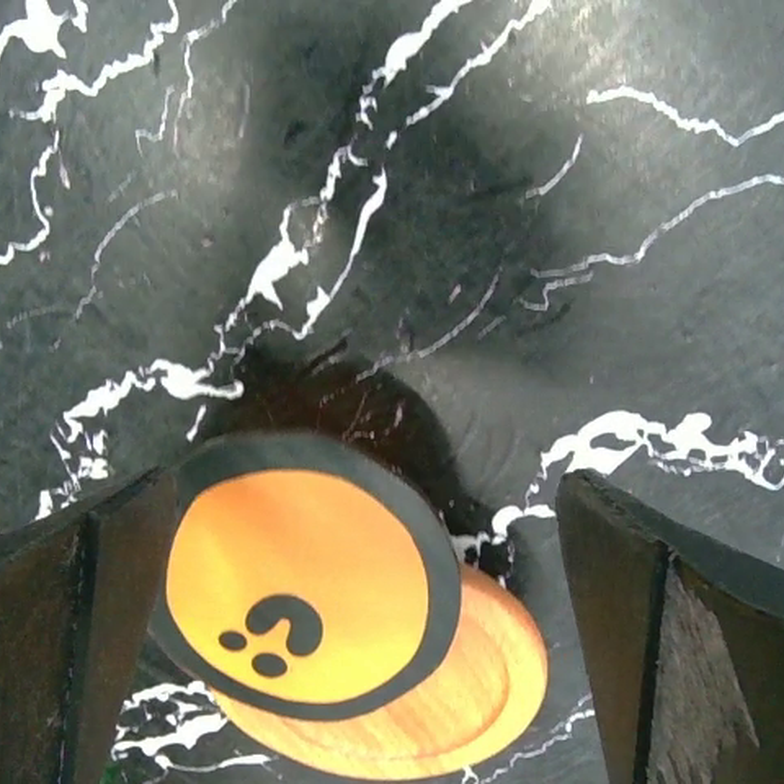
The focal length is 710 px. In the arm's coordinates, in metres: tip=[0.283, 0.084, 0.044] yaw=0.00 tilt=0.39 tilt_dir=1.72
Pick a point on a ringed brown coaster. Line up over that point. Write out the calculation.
Ringed brown coaster: pixel (389, 686)
Where the gripper would land: (361, 482)
Offset right in the picture ≈ 0.006 m
Offset up in the picture ≈ -0.057 m
Picture right, in the arm's axes = (cos(yaw), sin(yaw)) = (cos(0.00), sin(0.00)) = (1.000, 0.000)
Picture up, in the arm's axes = (-sin(yaw), cos(yaw)) = (0.000, 1.000)
Move = offset right · picture right + offset up · picture up = 0.006 · (1.000, 0.000) + (-0.057) · (0.000, 1.000) = (0.006, -0.057) m
Target = tip + move = (0.283, 0.084) + (0.006, -0.057) = (0.289, 0.027) m
Length of the move = √(0.006² + (-0.057)²) = 0.057 m
Already lined up (within 0.02 m)? 0.057 ≥ 0.02, so no
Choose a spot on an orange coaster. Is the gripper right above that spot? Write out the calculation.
Orange coaster: pixel (456, 719)
Where the gripper would land: (361, 482)
Offset right in the picture ≈ 0.024 m
Offset up in the picture ≈ -0.089 m
Picture right, in the arm's axes = (cos(yaw), sin(yaw)) = (cos(0.00), sin(0.00)) = (1.000, 0.000)
Picture up, in the arm's axes = (-sin(yaw), cos(yaw)) = (0.000, 1.000)
Move = offset right · picture right + offset up · picture up = 0.024 · (1.000, 0.000) + (-0.089) · (0.000, 1.000) = (0.024, -0.089) m
Target = tip + move = (0.283, 0.084) + (0.024, -0.089) = (0.307, -0.005) m
Length of the move = √(0.024² + (-0.089)²) = 0.092 m
Lined up (within 0.02 m)? 0.092 ≥ 0.02, so no
